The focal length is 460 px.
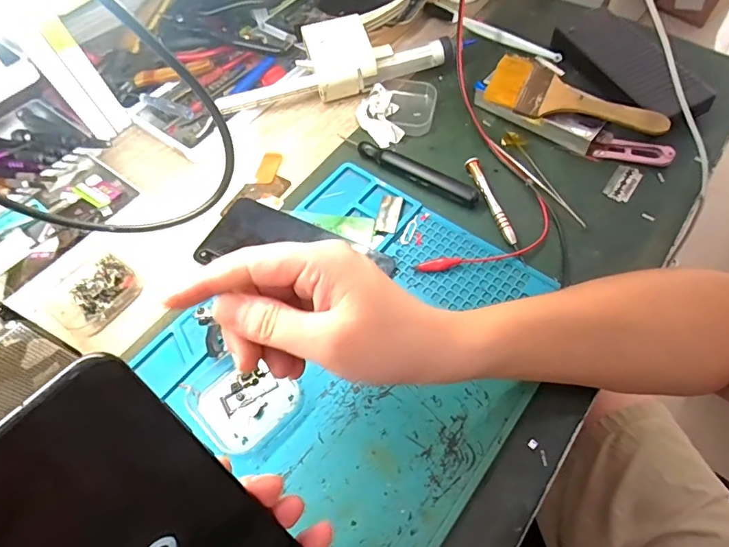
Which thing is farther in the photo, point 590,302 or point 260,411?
point 260,411

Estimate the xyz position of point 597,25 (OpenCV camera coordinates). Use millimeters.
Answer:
(273, -291, 519)

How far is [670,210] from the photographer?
0.380 meters

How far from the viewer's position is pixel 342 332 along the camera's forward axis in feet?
0.738

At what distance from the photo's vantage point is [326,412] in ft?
1.076

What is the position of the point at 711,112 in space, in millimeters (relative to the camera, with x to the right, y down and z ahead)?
(345, -160, 428)

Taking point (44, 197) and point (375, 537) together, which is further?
point (44, 197)

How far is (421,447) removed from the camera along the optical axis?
1.010 feet

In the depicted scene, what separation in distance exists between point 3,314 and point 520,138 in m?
0.419

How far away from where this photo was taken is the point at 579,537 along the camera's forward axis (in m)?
0.503

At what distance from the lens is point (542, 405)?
0.309 meters

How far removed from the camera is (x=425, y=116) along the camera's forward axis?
0.460m

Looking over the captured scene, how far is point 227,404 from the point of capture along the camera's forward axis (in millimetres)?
337

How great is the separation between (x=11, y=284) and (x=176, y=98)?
0.235m

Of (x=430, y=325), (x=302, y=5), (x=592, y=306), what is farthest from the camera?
(x=302, y=5)

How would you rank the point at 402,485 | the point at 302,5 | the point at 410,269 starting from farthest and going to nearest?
the point at 302,5, the point at 410,269, the point at 402,485

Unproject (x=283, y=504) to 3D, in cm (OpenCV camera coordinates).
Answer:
(-3.7, 10.9, 22.5)

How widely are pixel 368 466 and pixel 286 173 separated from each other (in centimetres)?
27.4

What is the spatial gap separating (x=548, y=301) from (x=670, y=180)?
23.1cm

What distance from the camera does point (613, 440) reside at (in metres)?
0.512

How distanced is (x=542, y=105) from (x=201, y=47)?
36.0 centimetres

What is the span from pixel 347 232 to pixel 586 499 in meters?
0.412

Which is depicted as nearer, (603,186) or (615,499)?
(603,186)
